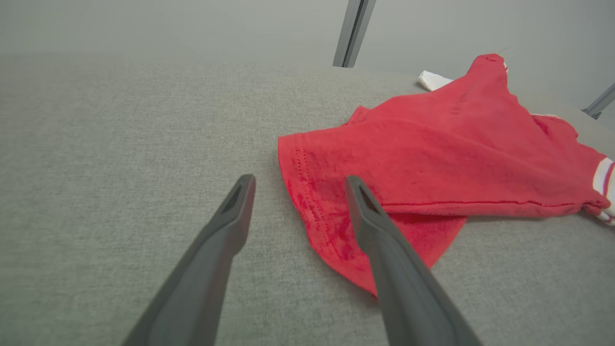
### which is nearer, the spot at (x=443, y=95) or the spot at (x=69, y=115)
The spot at (x=69, y=115).

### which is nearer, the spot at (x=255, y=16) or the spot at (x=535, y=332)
The spot at (x=535, y=332).

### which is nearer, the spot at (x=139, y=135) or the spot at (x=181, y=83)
The spot at (x=139, y=135).

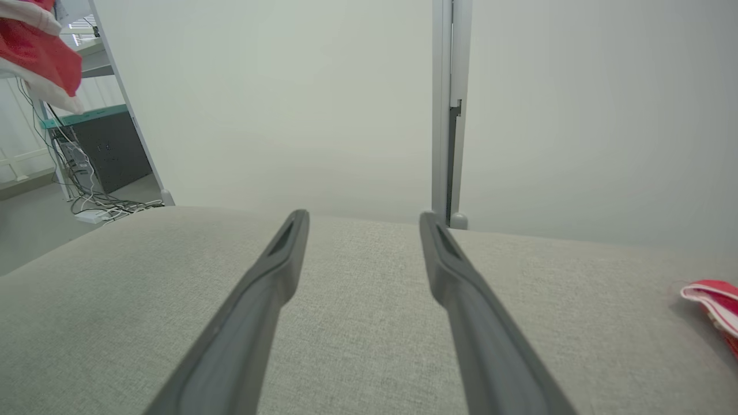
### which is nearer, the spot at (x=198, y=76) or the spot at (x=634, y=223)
The spot at (x=634, y=223).

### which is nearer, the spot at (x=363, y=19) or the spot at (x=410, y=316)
The spot at (x=410, y=316).

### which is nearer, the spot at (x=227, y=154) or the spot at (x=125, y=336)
The spot at (x=125, y=336).

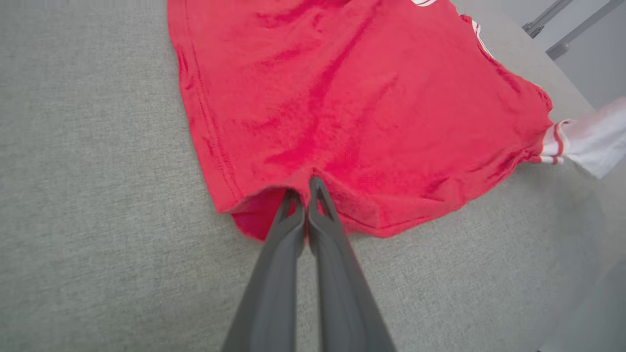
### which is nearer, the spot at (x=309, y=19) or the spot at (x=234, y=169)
The spot at (x=234, y=169).

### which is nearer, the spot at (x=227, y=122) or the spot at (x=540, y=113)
The spot at (x=227, y=122).

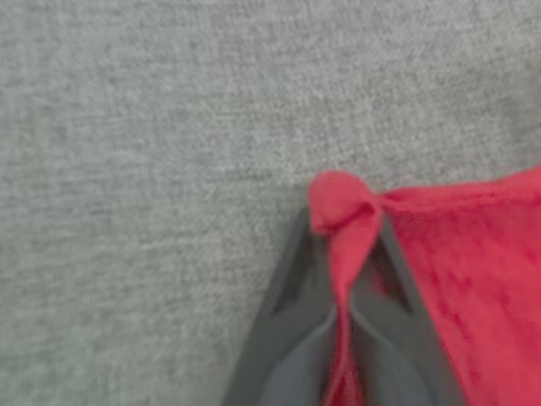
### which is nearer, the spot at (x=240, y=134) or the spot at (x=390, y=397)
The spot at (x=390, y=397).

